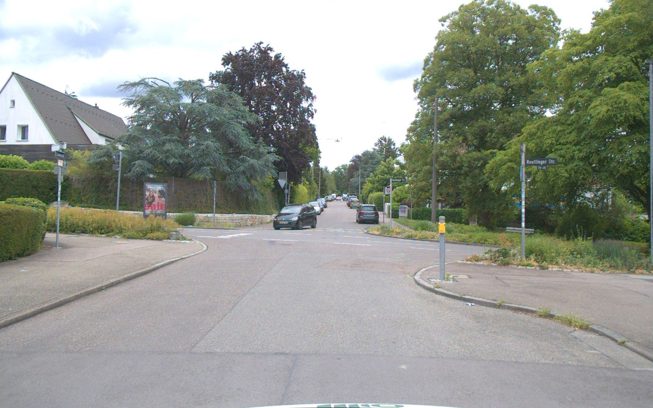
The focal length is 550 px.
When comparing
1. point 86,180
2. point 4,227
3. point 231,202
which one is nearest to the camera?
point 4,227

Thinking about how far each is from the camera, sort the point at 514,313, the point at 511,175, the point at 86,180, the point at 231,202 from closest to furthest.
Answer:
the point at 514,313 → the point at 511,175 → the point at 86,180 → the point at 231,202

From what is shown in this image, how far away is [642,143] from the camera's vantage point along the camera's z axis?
2505 centimetres

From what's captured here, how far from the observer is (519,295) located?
885 cm

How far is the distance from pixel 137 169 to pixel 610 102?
2793 cm

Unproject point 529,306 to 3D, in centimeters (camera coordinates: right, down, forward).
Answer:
(290, 149, 809)

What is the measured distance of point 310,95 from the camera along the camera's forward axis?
5722 centimetres

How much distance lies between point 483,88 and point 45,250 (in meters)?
30.4

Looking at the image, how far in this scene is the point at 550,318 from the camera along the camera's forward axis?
7.56 meters

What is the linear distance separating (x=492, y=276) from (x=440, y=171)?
30.7 m

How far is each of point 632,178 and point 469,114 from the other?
1419 centimetres

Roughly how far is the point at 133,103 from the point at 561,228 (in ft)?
99.4

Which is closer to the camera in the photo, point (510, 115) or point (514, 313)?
point (514, 313)

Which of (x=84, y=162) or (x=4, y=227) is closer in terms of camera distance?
(x=4, y=227)

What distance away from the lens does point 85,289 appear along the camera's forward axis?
9.35 metres

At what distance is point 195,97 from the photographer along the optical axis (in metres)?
38.7

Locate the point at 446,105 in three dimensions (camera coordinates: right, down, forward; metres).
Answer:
(8.32, -6.60, 39.78)

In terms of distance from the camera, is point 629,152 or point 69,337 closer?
point 69,337

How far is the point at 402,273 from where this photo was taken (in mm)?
12056

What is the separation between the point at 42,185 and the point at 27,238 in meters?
25.7

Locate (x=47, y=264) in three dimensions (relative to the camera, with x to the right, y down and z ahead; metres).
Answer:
(-6.47, 1.37, 12.49)

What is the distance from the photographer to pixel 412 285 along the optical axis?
1015 cm

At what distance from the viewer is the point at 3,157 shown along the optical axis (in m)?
40.7
